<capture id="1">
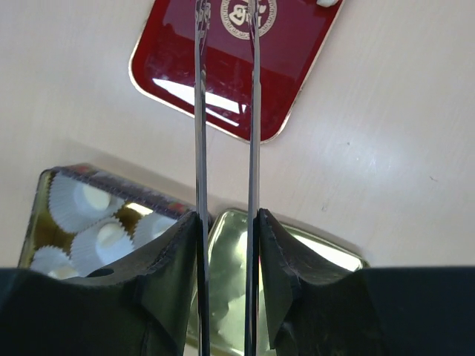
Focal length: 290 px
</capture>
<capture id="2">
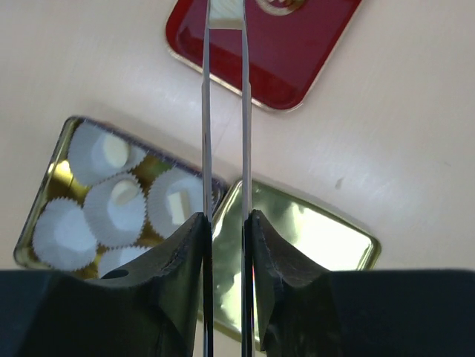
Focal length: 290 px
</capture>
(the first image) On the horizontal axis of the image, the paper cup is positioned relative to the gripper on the left.
